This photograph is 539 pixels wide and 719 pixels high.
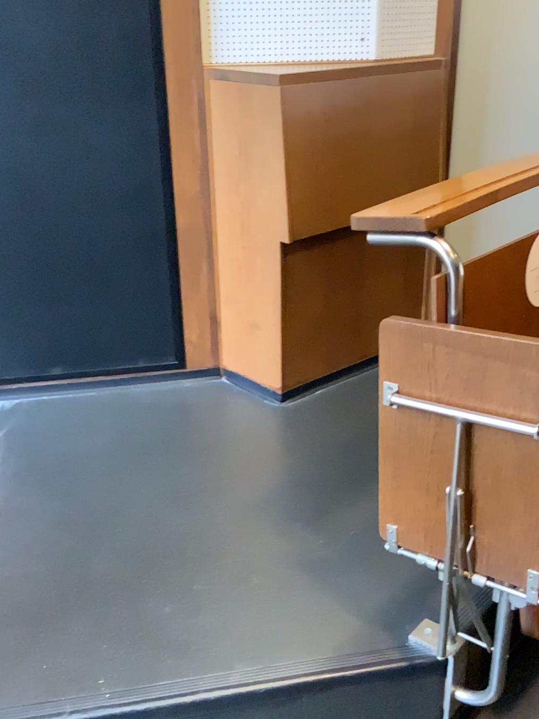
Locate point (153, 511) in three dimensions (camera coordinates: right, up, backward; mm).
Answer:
(-264, -347, -1947)

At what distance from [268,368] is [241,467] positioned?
0.41m

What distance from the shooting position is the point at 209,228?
2.41 meters

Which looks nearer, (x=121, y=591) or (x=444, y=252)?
(x=444, y=252)

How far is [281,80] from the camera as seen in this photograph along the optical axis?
2159 mm

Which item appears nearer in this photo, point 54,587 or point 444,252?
point 444,252

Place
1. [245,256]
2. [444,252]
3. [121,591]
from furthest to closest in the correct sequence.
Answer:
[245,256] > [121,591] > [444,252]

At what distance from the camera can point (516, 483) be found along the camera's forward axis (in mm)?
1260

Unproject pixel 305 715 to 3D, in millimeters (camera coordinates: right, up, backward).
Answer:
(63, -626, -1488)

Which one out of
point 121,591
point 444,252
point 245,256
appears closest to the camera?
point 444,252

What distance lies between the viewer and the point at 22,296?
2.42m

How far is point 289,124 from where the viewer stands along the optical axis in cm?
216

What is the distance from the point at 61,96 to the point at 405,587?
4.90 ft

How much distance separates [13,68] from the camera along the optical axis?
7.17ft

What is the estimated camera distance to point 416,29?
2436 millimetres

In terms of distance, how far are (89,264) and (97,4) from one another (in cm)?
67

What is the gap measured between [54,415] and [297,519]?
85 centimetres

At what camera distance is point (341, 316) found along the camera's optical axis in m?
2.54

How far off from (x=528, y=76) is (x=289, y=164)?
117 cm

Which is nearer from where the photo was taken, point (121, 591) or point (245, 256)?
point (121, 591)

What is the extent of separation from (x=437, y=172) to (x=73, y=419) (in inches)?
51.9

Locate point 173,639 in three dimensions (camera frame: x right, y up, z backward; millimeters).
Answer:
(-174, -509, -1546)

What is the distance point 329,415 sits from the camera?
2.36 meters
